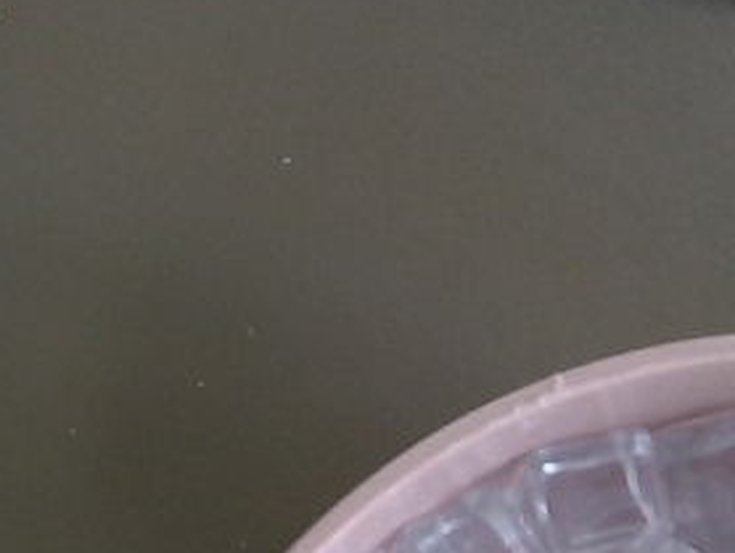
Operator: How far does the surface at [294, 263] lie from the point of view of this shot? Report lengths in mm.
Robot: 276 millimetres.
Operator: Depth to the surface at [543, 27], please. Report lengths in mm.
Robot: 284 millimetres.
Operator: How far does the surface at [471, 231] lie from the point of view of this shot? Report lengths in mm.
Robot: 276 millimetres.
